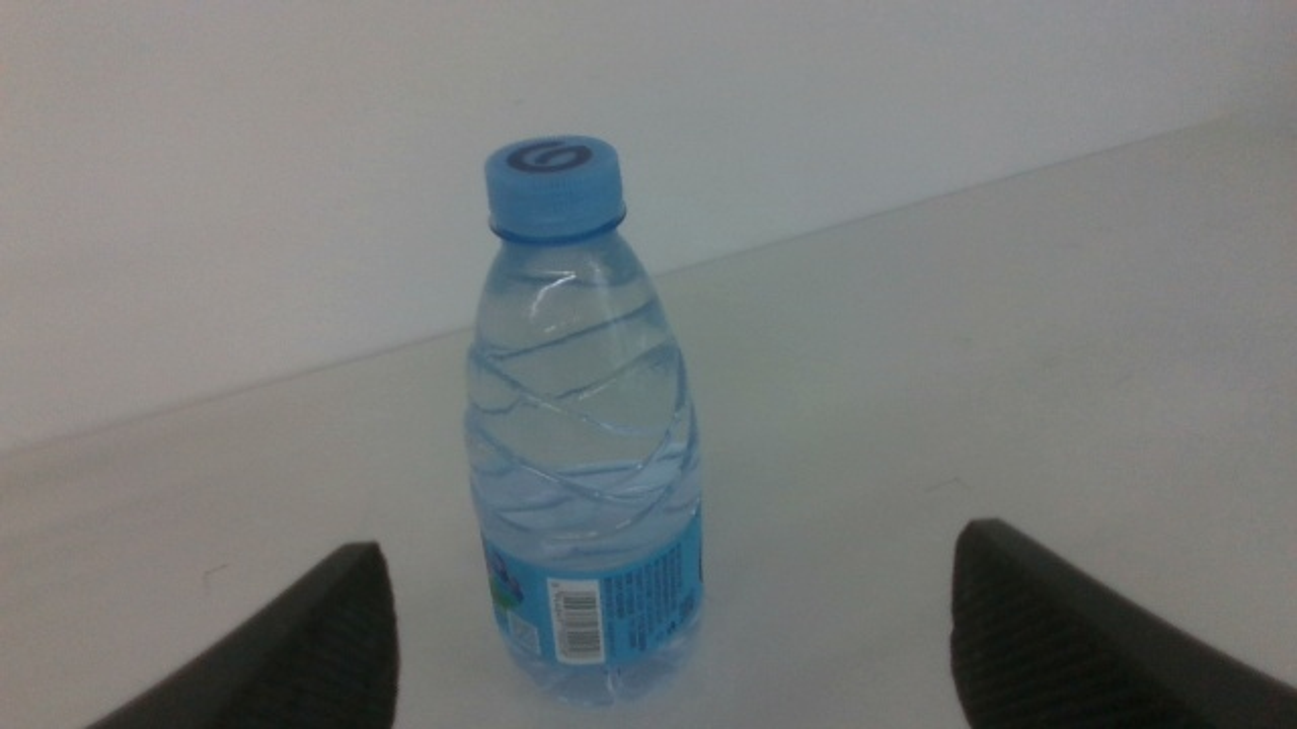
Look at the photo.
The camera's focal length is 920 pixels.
> I'm wondering whether the blue cap is less wide than 0.81 inches. Yes or no?
No.
